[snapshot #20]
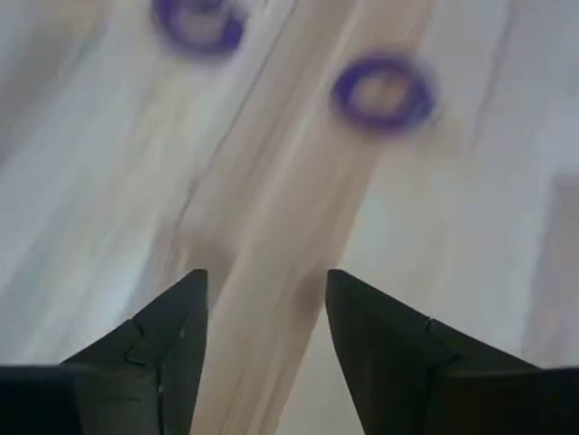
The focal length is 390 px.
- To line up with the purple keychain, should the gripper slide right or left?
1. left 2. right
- 2
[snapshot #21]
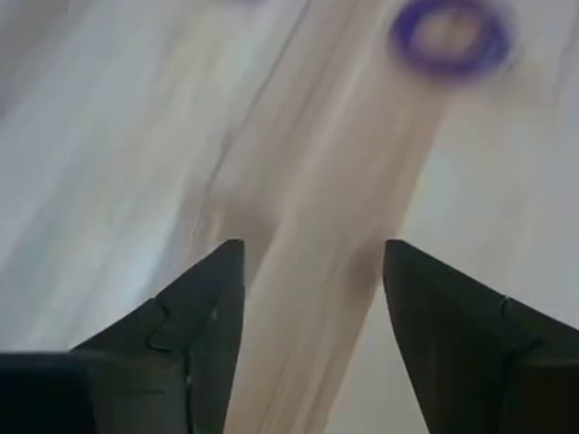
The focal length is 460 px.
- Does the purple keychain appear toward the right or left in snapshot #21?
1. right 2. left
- 1
